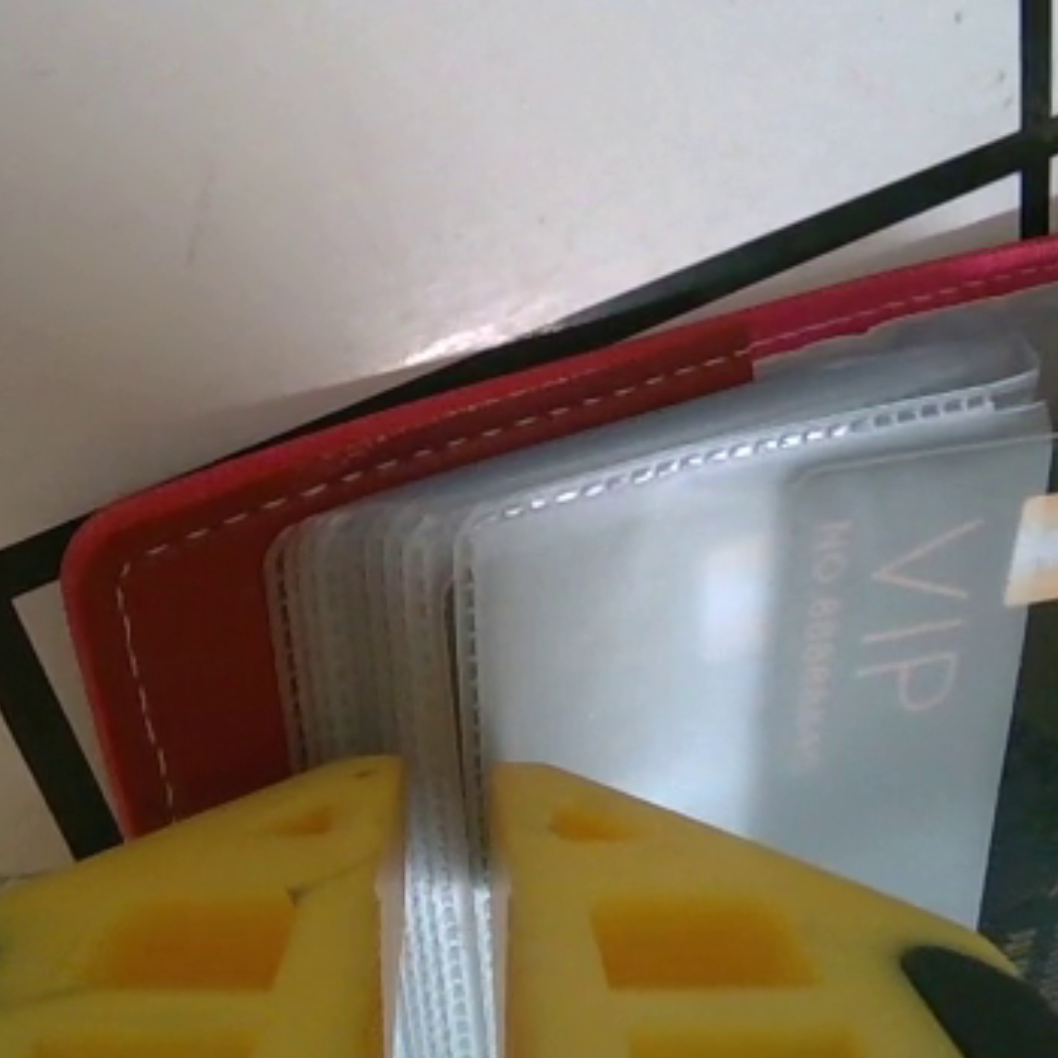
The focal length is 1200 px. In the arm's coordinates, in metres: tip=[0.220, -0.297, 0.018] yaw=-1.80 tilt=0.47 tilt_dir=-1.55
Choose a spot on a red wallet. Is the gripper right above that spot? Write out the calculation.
Red wallet: pixel (176, 618)
Where the gripper would land: (444, 817)
Offset right in the image ≈ -0.018 m
Offset up in the image ≈ 0.020 m
Image right, in the arm's axes = (cos(yaw), sin(yaw)) = (cos(-1.80), sin(-1.80)) = (-0.227, -0.974)
Image up, in the arm's axes = (-sin(yaw), cos(yaw)) = (0.974, -0.227)
Move = offset right · image right + offset up · image up = -0.018 · (-0.227, -0.974) + 0.020 · (0.974, -0.227) = (0.024, 0.013) m
Target = tip + move = (0.220, -0.297) + (0.024, 0.013) = (0.244, -0.284) m
Length of the move = √(0.024² + 0.013²) = 0.027 m
Lined up (within 0.02 m)? 0.027 ≥ 0.02, so no
